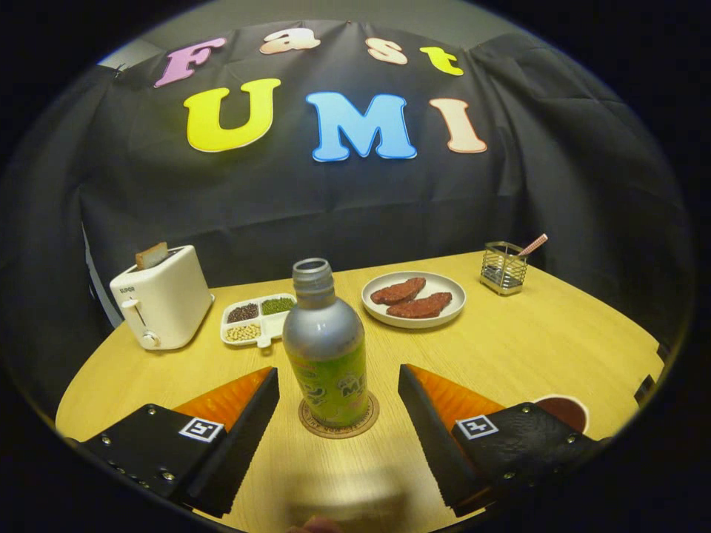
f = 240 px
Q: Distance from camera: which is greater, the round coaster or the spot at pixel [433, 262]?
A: spot at pixel [433, 262]
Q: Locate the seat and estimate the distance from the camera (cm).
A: No seat visible.
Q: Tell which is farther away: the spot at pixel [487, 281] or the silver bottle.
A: spot at pixel [487, 281]
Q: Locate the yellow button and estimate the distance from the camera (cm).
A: No yellow button in this image.
